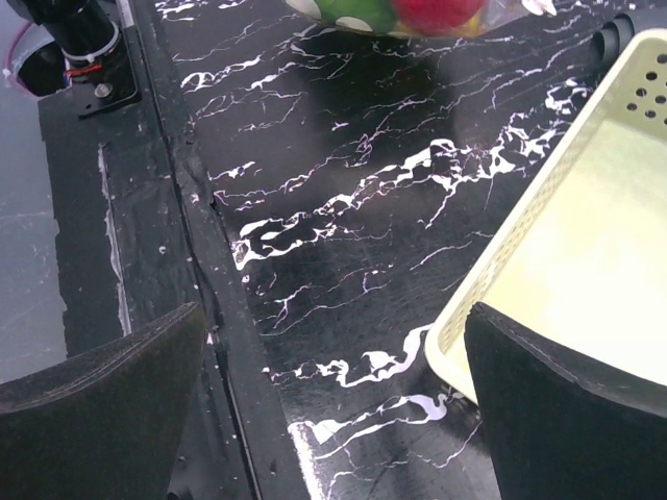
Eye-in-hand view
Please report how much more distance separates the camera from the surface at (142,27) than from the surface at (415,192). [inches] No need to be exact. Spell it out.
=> six inches
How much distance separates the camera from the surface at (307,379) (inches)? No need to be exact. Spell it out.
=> thirteen inches
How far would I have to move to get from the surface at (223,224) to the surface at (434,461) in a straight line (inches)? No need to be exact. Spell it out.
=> ten inches
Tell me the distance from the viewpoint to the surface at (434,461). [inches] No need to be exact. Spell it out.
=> twelve inches
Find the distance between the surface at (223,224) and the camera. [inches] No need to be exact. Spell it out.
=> sixteen inches
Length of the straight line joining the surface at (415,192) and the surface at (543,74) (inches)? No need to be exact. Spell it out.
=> seven inches
